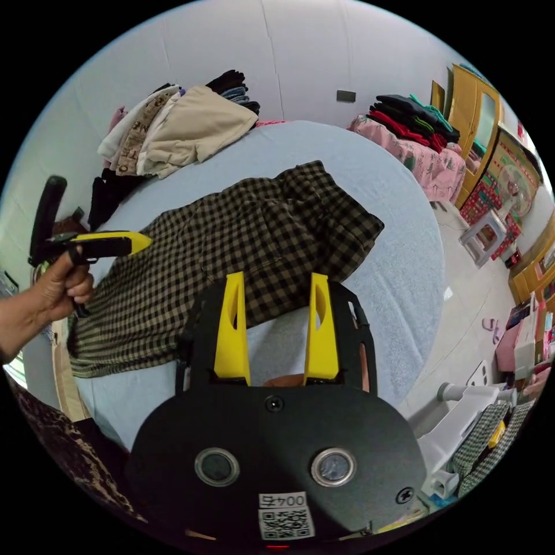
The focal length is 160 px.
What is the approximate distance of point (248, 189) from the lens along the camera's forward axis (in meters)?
0.271

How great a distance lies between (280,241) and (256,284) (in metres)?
0.075

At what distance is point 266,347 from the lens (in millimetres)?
207

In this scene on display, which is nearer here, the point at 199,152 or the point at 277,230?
the point at 277,230

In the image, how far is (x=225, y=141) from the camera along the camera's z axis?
542 millimetres

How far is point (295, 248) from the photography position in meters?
0.232

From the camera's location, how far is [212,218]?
0.955ft

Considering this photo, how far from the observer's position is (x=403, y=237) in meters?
0.246

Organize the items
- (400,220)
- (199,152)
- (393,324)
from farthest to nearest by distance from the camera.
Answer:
(199,152), (400,220), (393,324)

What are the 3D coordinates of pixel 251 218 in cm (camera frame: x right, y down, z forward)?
(-4.7, -11.8, 27.5)

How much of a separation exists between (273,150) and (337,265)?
0.534 meters

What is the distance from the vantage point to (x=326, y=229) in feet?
0.740

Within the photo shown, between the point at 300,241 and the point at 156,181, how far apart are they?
872 mm

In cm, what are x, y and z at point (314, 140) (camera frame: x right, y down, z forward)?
(14.6, -56.6, 48.0)

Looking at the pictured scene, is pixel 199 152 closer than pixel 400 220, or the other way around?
pixel 400 220

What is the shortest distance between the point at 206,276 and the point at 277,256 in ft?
0.404

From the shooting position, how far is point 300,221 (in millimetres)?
248

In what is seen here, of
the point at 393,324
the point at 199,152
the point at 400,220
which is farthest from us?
the point at 199,152

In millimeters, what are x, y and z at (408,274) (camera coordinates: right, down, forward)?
(218, -16, 216)

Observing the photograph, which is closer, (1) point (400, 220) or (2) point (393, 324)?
(2) point (393, 324)

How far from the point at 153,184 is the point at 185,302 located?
2.621ft

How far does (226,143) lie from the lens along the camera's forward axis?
546 mm

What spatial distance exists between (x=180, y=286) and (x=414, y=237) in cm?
45.1
